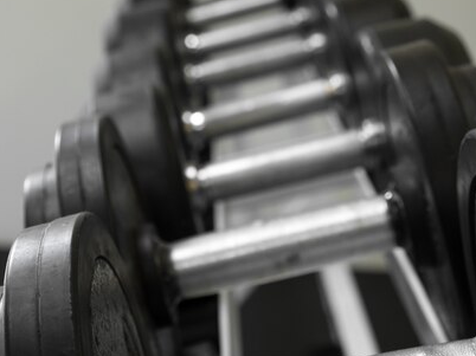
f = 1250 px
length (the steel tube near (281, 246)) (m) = 0.13
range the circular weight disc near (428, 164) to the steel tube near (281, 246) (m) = 0.11
